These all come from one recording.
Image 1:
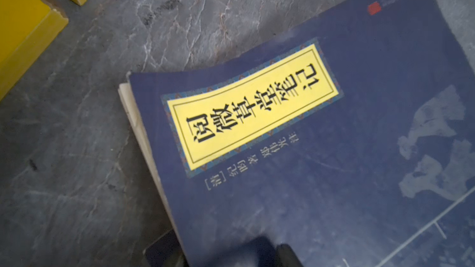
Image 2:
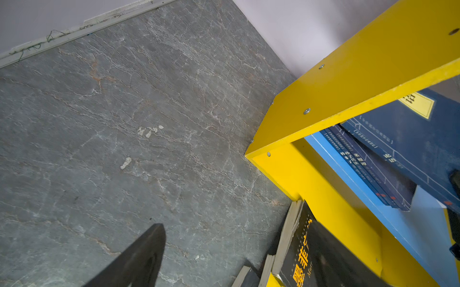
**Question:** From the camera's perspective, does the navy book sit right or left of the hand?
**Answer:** Right

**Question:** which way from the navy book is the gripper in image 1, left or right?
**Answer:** Left

